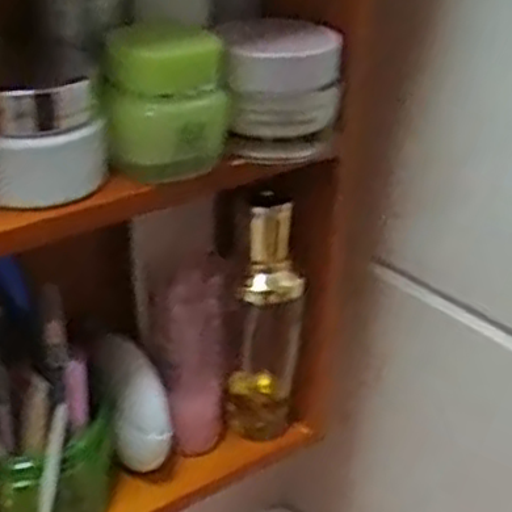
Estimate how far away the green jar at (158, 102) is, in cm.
39.5
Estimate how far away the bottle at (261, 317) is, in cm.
50.5
